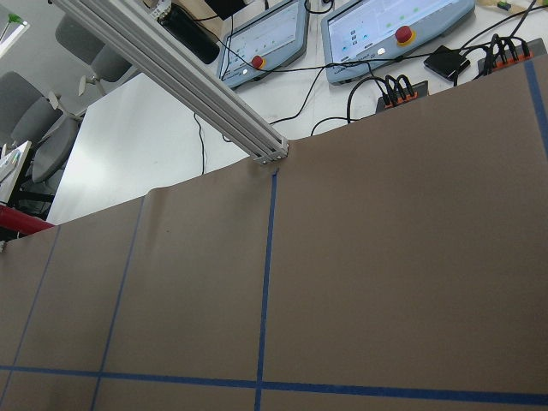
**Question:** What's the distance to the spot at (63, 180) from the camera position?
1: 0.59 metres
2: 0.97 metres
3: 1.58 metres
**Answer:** 3

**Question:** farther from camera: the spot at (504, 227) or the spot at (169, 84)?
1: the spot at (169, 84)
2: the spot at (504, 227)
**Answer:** 1

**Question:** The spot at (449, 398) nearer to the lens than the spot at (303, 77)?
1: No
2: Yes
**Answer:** 2

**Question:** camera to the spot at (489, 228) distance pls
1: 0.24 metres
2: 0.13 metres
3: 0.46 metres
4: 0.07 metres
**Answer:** 3

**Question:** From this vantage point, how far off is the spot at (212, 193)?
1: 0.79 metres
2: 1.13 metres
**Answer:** 1

